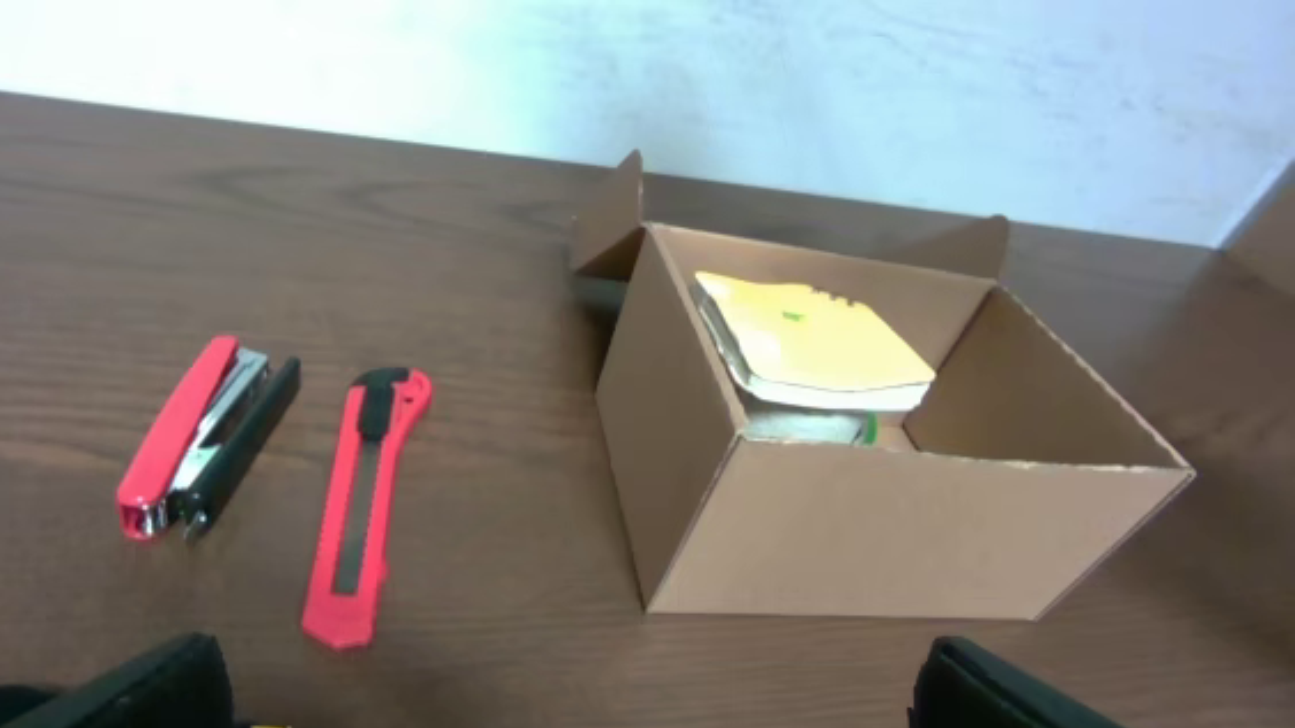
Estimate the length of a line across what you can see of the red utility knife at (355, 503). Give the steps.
True span ~ 2.6 cm
Endpoints: (327, 497), (389, 512)
Apparent span = sqrt((389 - 327)**2 + (512 - 497)**2) = 64 px
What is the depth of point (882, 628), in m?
0.31
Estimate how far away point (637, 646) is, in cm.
27.9
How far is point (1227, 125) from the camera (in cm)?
74.5
